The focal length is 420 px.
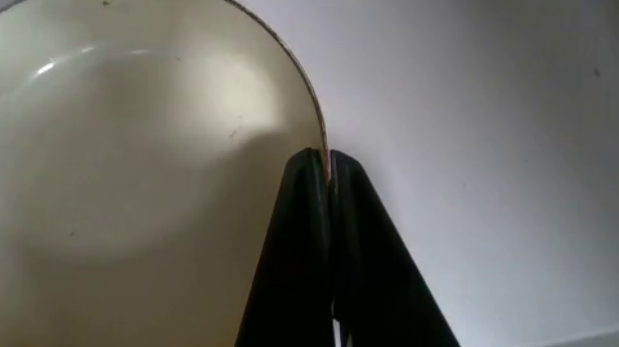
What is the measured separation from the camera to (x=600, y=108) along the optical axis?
0.489ft

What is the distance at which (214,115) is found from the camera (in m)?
0.158

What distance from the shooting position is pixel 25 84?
16.0 cm

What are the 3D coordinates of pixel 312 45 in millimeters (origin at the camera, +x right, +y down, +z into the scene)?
(1, -48, 159)

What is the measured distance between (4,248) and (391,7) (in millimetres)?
171

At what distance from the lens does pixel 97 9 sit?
0.500 feet

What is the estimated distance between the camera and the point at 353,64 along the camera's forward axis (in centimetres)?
15.6

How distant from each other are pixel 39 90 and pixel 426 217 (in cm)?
15.3

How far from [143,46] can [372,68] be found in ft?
0.286

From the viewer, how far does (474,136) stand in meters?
0.149

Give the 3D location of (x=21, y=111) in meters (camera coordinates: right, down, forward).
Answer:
(-0.112, -0.024, 0.160)

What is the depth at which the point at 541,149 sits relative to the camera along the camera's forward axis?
5.80 inches

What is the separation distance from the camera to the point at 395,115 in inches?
5.98

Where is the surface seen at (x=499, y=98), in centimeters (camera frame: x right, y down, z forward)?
(6.7, -2.7, 15.2)

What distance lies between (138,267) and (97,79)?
7.5 centimetres

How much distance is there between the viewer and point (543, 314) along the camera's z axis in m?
0.137

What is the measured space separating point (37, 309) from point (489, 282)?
0.158 meters

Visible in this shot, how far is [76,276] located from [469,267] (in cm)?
13.9
